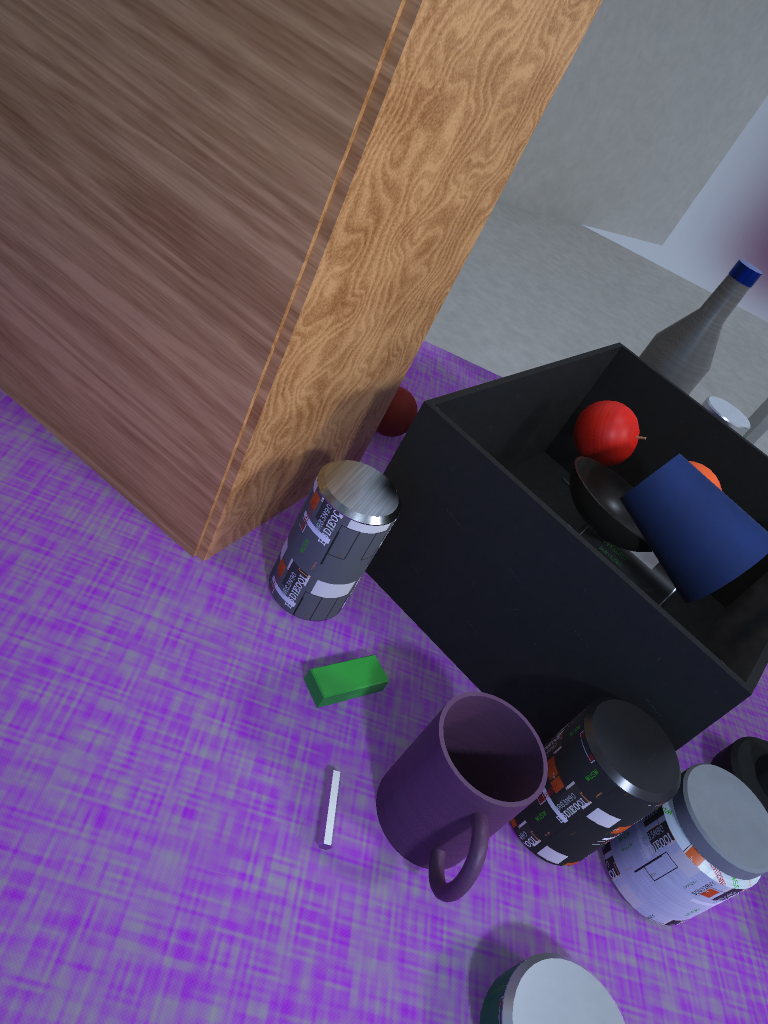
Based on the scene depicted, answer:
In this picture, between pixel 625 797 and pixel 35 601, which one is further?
pixel 35 601

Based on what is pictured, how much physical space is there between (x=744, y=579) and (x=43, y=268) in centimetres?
77.2

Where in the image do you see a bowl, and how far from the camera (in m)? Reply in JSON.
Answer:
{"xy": [608, 497], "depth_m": 0.739}

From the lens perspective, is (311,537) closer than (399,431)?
Yes

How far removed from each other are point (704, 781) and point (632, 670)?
8.7 centimetres

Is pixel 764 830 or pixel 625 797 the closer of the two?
pixel 625 797

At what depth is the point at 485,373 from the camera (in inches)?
40.80

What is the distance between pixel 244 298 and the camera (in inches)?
17.44

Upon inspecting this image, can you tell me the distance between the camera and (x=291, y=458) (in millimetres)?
581

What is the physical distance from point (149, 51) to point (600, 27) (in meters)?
4.230

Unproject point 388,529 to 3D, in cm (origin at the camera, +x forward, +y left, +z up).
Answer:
(52.1, -0.3, -1.3)

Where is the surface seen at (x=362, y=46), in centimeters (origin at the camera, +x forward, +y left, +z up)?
(34.7, 1.0, 22.5)

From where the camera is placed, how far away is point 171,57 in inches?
15.85

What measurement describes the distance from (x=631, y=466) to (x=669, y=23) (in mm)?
4244

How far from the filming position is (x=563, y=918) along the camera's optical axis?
1.583ft

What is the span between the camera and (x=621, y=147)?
14.648 feet

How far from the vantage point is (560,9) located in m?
0.448

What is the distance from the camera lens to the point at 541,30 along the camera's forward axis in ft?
1.461

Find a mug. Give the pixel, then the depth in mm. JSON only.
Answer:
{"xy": [449, 806], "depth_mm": 424}
